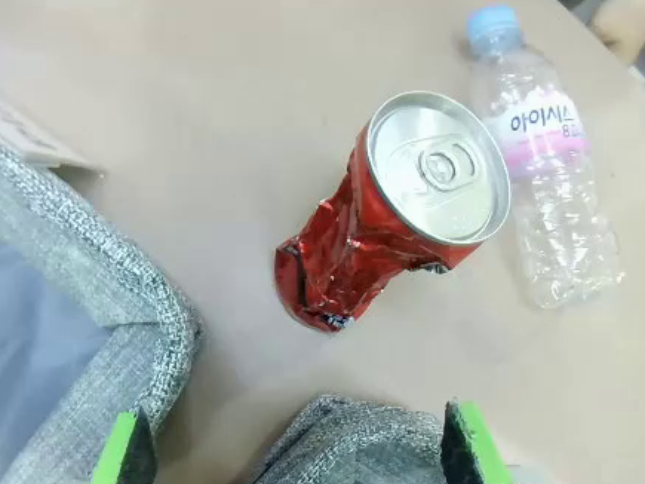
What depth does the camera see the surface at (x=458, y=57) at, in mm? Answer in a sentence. The surface at (x=458, y=57) appears at a camera distance of 311 mm.
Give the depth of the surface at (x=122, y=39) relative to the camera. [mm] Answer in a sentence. Measured from the camera, the surface at (x=122, y=39) is 267 mm away.
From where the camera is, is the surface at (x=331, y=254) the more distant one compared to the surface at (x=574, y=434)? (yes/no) no
